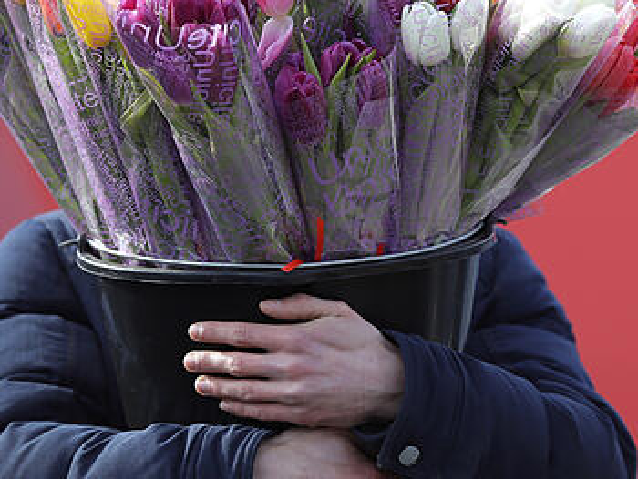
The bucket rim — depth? 4.0 feet.
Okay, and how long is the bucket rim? 1.1 feet.
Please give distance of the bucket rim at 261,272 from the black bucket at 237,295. 0.1 feet.
